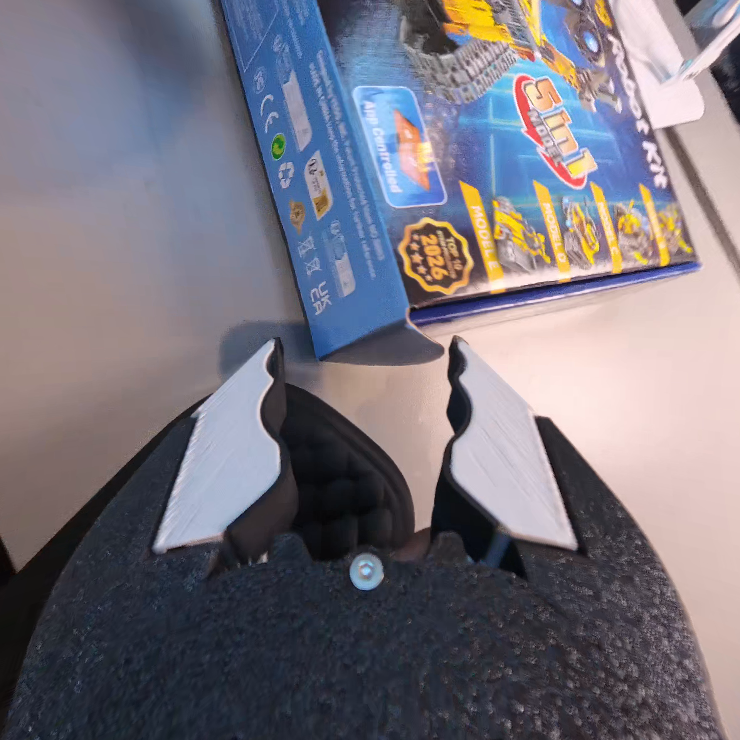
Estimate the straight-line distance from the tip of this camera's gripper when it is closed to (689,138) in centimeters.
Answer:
47.4

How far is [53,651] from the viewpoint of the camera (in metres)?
0.046

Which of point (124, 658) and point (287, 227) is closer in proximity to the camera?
point (124, 658)

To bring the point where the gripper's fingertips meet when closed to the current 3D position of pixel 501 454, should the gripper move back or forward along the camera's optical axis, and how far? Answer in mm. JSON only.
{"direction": "back", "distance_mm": 75}

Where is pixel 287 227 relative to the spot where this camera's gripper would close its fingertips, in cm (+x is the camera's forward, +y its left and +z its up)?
(0.8, 4.3, 5.9)

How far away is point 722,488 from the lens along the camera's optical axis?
262 millimetres

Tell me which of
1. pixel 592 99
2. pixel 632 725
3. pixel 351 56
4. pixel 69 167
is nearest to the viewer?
pixel 632 725

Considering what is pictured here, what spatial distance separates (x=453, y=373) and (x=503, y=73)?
5.90 inches

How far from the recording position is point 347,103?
0.391 feet

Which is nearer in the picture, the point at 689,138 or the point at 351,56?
the point at 351,56

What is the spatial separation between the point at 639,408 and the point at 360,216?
26.3cm

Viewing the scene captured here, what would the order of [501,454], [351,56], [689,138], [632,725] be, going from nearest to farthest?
[632,725]
[501,454]
[351,56]
[689,138]

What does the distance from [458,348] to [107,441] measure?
0.149m

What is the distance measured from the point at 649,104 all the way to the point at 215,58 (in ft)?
1.368

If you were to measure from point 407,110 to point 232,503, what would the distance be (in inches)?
6.11

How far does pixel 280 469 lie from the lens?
2.88 inches

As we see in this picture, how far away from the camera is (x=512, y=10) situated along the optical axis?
15.9 centimetres

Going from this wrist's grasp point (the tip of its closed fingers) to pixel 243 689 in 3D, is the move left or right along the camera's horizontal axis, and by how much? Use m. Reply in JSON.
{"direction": "left", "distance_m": 0.016}

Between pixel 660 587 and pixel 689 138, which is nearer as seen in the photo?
pixel 660 587

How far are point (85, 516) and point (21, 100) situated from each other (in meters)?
0.187

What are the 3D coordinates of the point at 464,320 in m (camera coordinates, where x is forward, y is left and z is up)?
(0.145, -0.044, 0.023)

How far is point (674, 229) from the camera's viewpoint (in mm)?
188

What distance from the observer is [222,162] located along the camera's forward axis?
16.8 cm

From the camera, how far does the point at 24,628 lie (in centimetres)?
9.7

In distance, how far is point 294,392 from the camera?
0.145 meters

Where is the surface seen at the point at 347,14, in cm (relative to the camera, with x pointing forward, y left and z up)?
(12.5, 0.9, 14.4)

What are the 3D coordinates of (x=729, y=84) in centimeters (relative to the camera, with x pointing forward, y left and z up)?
(130.5, -151.0, 120.1)
